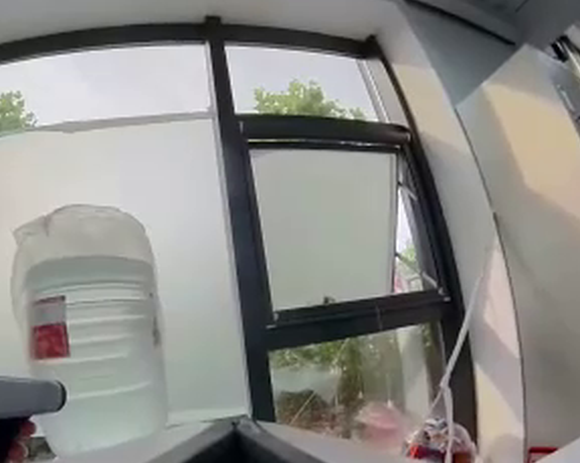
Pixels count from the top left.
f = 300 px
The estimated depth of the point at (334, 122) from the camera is 1.41 m.
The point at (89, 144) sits 1.07 m from the camera.
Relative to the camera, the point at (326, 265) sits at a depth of 1.29 m.
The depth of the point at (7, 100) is 1.02 m.
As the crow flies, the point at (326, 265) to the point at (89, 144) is 1.10 m.
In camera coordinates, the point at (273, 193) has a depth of 1.29 m.
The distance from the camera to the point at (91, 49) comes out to 1.23 m.
